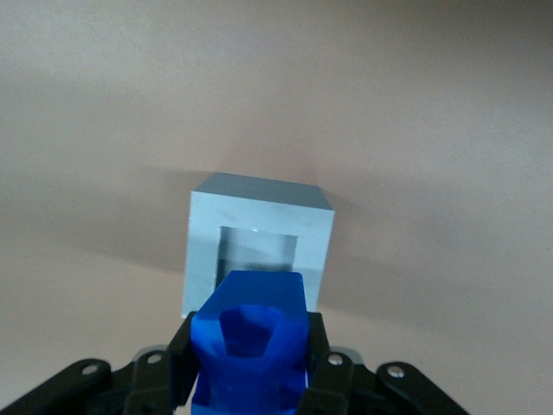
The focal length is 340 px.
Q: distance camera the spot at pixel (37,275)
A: 30.3 cm
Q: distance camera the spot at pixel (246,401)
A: 12.2 cm
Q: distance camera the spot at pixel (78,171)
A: 28.0 cm
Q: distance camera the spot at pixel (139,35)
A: 25.4 cm
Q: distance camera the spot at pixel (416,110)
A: 27.2 cm
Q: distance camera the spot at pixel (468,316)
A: 32.2 cm
